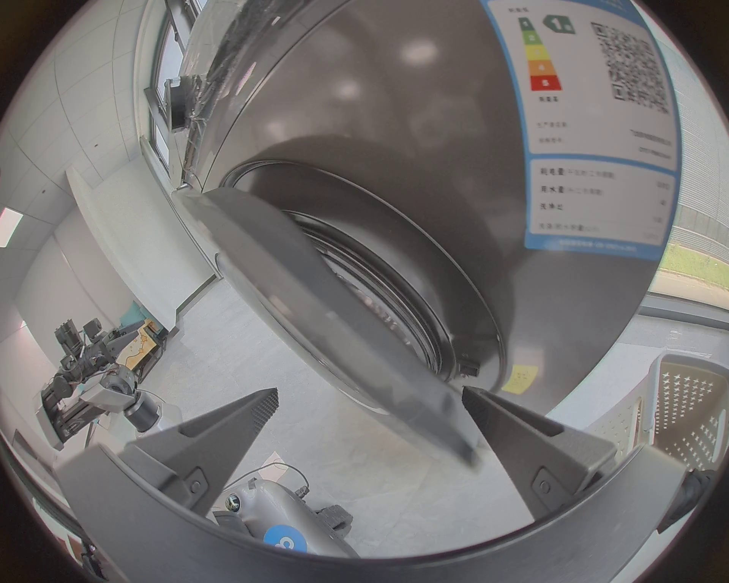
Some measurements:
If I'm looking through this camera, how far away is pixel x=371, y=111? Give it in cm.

Maybe 6.0 cm.

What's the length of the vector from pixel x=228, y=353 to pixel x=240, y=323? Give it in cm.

~31.0 cm

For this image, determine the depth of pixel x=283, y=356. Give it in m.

I'd say 0.970 m.

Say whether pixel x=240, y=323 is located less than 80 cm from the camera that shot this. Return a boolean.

False

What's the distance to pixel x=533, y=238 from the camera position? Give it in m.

It's about 0.062 m away.

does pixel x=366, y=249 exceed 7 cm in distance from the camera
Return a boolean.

True

